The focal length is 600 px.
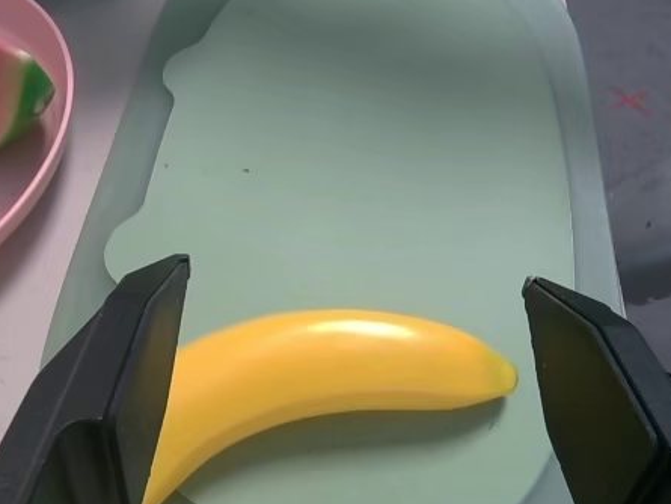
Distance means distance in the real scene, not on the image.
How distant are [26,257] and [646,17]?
4.383 feet

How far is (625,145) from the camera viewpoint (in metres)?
1.084

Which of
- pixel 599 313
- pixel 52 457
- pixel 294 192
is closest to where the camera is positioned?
pixel 52 457

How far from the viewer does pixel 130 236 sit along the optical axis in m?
0.248

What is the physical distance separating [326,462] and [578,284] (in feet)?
0.393

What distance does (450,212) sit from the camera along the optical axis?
0.838ft

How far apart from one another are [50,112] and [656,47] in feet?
4.078

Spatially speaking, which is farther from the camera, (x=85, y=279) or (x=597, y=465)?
(x=85, y=279)

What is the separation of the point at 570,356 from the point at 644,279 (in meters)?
0.477

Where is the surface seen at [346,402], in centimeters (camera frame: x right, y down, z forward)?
(0.3, 4.8, 19.1)

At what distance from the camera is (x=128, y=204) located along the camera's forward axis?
256 millimetres

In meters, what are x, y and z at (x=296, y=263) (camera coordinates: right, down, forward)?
(-0.016, 0.005, 0.243)

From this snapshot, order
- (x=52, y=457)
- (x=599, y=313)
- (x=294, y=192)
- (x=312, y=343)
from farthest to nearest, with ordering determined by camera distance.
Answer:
(x=294, y=192) → (x=312, y=343) → (x=599, y=313) → (x=52, y=457)

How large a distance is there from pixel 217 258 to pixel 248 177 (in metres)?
0.042

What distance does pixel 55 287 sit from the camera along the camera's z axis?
0.776 ft

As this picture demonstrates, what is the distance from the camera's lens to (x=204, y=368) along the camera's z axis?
18.1 centimetres

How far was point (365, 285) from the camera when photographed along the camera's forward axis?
0.239 metres

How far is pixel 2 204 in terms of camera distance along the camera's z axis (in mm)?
252

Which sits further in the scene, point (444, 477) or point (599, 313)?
point (444, 477)

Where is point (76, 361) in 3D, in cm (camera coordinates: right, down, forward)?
(-3.8, 1.6, 8.6)

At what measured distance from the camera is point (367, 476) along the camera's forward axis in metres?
0.202

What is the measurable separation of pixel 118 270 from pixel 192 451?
95 mm

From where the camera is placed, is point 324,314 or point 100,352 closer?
point 100,352
